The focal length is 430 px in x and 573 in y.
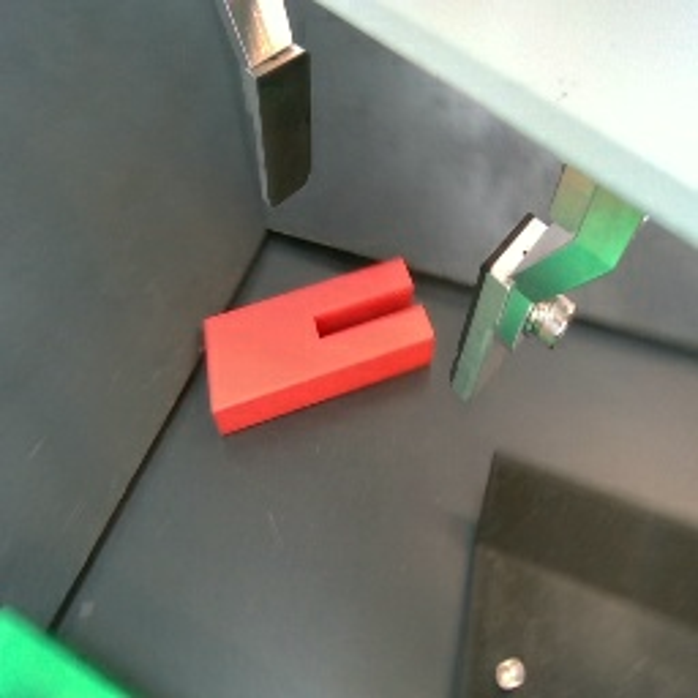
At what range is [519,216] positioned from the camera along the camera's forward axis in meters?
0.314

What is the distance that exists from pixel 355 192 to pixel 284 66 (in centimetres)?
19.5

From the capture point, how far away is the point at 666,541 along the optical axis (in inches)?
8.24

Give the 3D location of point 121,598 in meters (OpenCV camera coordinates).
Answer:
(-0.123, 0.104, 0.238)

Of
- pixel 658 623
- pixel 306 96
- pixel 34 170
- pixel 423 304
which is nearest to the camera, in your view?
pixel 306 96

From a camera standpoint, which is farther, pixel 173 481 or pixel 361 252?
pixel 361 252

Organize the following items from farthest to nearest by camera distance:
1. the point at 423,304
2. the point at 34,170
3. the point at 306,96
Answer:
the point at 423,304 > the point at 34,170 > the point at 306,96

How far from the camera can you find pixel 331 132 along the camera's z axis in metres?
0.348

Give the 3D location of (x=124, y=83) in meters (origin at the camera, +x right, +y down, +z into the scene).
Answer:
(-0.154, -0.143, 0.300)

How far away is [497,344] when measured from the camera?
127 mm

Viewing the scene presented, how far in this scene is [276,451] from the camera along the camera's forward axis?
0.278 metres

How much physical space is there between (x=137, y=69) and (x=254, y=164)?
0.102 metres

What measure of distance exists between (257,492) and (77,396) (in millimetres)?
115

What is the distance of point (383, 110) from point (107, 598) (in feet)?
1.026

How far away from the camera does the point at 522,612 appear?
219mm

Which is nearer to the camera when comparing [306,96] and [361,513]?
[306,96]

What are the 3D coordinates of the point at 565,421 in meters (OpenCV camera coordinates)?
(0.148, 0.034, 0.279)

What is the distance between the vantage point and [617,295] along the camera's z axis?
30.0 cm

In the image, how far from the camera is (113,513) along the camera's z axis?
0.257 m

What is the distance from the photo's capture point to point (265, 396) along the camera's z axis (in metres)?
0.273

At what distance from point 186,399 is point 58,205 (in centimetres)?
12.0

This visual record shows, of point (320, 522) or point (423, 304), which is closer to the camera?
point (320, 522)

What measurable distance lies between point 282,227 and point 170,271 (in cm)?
10.2
